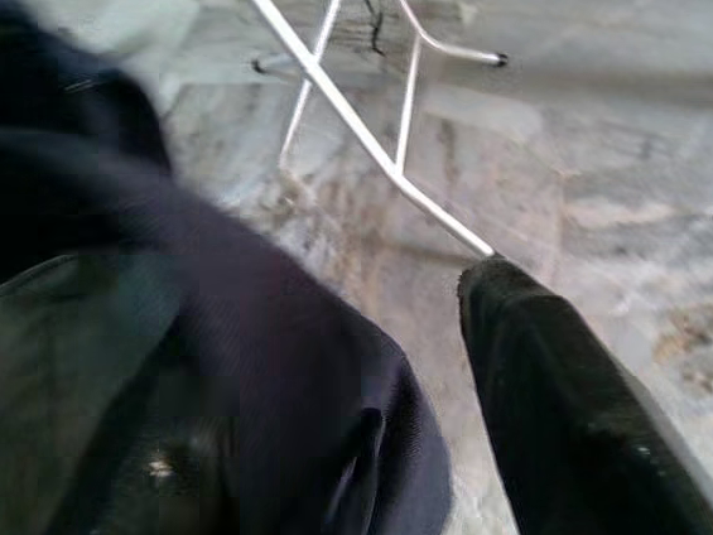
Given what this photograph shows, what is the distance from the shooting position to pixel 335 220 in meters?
1.030

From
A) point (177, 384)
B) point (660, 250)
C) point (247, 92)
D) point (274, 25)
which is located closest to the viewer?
point (177, 384)

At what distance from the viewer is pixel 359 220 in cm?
102.3

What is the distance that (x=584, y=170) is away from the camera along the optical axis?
1022mm

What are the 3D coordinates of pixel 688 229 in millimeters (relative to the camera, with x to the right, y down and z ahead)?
(611, -71, 928)

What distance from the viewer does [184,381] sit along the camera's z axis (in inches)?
2.62

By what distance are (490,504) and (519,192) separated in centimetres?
58.1

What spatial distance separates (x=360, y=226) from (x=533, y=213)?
1.105 ft

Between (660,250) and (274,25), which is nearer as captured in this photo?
(274,25)

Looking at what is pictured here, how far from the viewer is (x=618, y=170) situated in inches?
39.86

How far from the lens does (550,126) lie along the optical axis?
42.96 inches

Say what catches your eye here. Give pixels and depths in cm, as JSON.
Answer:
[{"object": "marble floor", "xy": [613, 162], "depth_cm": 102.5}]

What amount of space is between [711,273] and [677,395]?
244 mm

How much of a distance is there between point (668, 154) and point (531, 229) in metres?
0.338

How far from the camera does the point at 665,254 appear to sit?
2.982 ft

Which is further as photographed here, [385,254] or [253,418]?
[385,254]

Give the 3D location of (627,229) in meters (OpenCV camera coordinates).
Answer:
(0.506, -0.072, 0.943)

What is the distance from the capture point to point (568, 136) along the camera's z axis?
1071 mm
